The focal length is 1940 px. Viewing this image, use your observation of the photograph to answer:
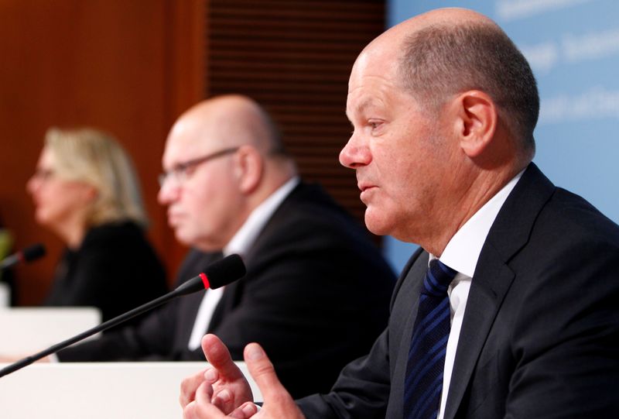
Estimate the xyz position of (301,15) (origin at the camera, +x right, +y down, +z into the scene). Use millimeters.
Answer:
(-43, -1023, 10219)

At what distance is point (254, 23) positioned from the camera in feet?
33.4

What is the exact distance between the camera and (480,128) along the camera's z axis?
3.15 meters

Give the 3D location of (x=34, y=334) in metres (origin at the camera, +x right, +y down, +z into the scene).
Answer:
(-0.94, 0.43, 6.65)

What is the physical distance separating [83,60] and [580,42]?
7.09 m

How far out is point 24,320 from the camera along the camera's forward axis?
6.66m

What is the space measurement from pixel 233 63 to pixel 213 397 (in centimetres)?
688

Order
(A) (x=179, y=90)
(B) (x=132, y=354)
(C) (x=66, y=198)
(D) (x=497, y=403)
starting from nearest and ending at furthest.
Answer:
(D) (x=497, y=403) → (B) (x=132, y=354) → (C) (x=66, y=198) → (A) (x=179, y=90)

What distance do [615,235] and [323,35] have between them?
24.3 feet

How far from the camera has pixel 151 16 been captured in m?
12.0

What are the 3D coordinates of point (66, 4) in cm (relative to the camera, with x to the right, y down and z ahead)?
(-148, -125, 1187)

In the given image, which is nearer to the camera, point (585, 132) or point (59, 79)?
point (585, 132)

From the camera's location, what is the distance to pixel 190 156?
22.1ft

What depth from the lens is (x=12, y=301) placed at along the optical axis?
11977 millimetres

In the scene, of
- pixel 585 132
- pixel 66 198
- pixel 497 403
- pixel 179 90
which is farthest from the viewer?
pixel 179 90

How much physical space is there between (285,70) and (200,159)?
3623 mm

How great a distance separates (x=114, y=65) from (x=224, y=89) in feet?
6.43

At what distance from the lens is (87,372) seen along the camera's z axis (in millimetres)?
3994

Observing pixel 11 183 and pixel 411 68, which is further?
pixel 11 183

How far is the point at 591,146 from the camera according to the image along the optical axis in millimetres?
5168

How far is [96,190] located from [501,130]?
22.0 feet

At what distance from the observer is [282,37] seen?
1022 cm

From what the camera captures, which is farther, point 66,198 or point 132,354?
point 66,198
